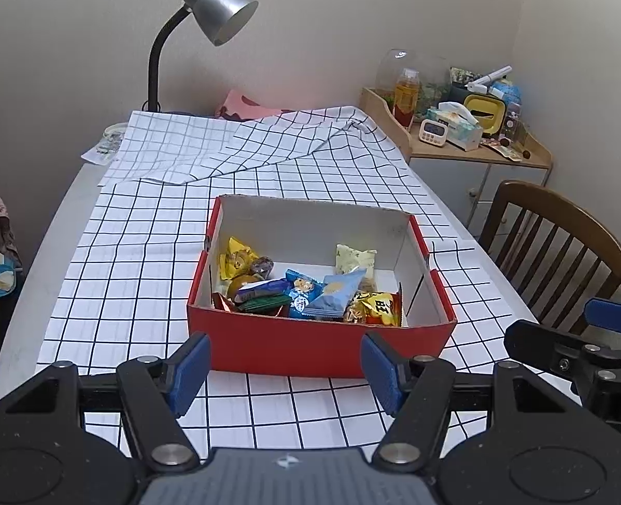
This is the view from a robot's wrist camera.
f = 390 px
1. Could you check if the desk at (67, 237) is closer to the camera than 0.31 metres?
No
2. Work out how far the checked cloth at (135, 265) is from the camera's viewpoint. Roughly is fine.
0.54 metres
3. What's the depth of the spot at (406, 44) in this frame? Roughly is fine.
1.10 metres
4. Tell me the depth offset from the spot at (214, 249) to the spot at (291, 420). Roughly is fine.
-0.09 metres
